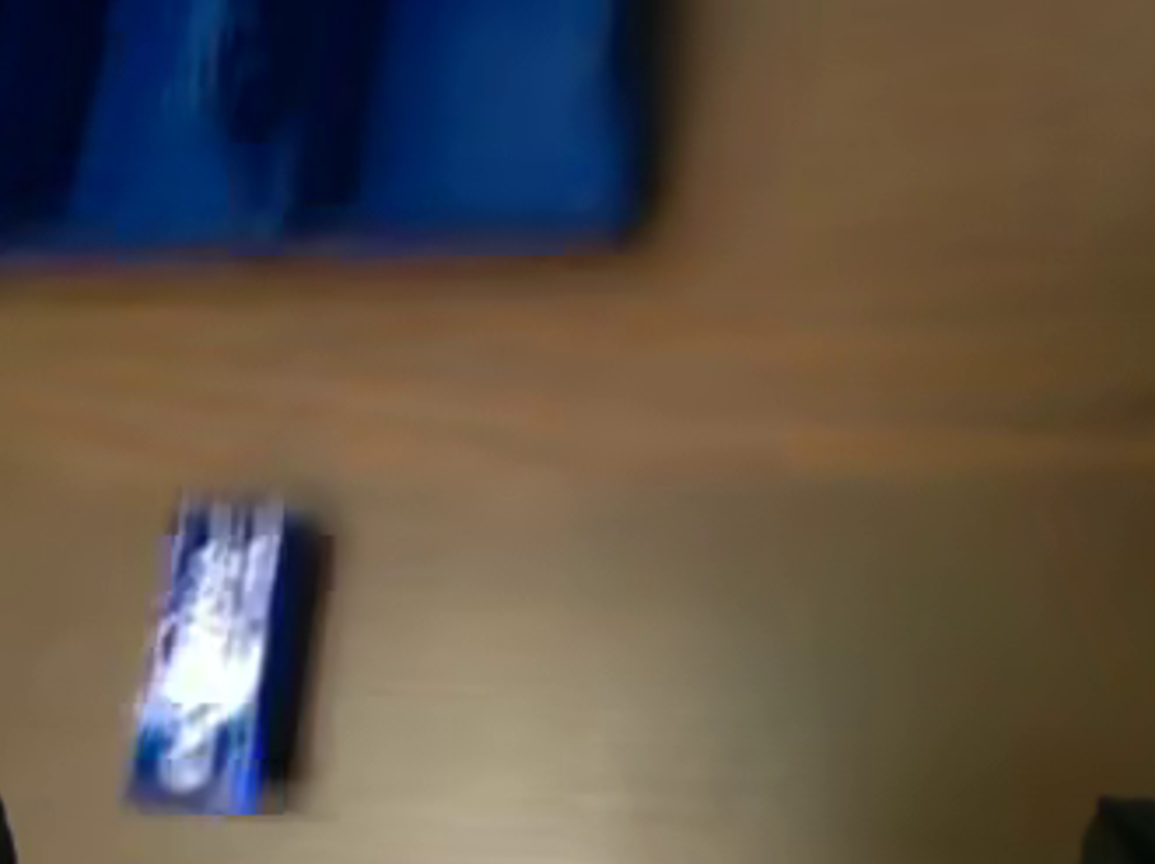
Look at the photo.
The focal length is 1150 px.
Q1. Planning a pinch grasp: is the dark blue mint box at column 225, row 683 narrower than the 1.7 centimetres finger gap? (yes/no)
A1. No.

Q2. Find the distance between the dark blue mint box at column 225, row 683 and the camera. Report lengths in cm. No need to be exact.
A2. 28

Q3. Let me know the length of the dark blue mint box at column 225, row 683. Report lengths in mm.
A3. 77

